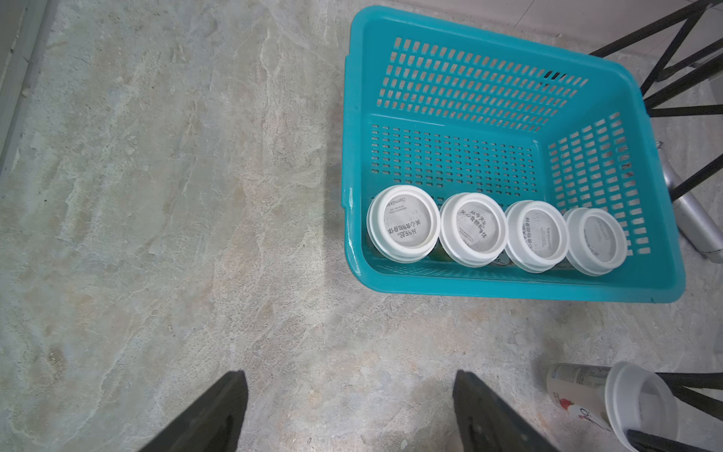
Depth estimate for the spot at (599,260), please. 27.0 centimetres from the camera.
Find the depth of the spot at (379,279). The depth is 19.4 centimetres.
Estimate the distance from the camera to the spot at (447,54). Somewhere near 27.7 centimetres.
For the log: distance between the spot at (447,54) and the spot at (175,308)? Around 37.9 centimetres, point to point.
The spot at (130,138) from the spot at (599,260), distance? They're about 52.6 centimetres apart.
